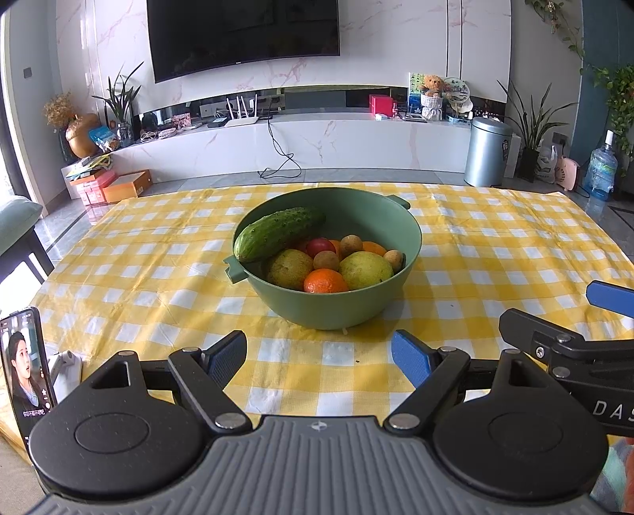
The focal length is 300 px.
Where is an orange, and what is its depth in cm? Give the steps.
Location: (324, 279)
Edges: (304, 280), (344, 280)
Size in pixels = 344 - 304 = 40 px
Actual size ~ 3.7 cm
Depth = focal length * actual size / size in pixels = 300 * 3.7 / 40 = 27.8 cm
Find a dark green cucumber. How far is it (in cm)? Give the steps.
Location: (269, 235)
Edges: (268, 215), (286, 247)
Size in pixels = sqrt((286 - 268)**2 + (247 - 215)**2) = 37 px
Actual size ~ 3.7 cm
Depth = focal length * actual size / size in pixels = 300 * 3.7 / 37 = 30.0 cm
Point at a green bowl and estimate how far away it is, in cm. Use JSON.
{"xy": [379, 218], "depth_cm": 36.5}
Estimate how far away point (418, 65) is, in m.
1.484
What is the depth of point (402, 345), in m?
0.130
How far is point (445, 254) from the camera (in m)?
0.393
